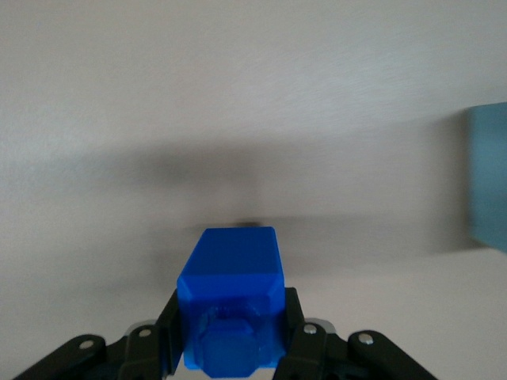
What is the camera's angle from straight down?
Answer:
11°
